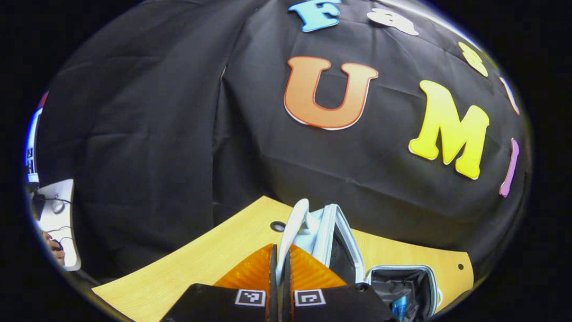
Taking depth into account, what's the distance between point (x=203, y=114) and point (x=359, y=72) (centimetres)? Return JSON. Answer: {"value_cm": 56.9}
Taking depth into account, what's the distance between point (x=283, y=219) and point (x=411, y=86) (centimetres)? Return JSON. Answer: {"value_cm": 63.8}
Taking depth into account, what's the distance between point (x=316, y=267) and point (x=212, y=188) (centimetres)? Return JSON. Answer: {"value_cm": 67.2}
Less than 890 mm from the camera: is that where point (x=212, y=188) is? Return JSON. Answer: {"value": true}
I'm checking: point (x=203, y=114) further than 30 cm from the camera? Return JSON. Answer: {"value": true}
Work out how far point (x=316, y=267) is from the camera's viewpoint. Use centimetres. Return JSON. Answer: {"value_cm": 8.8}
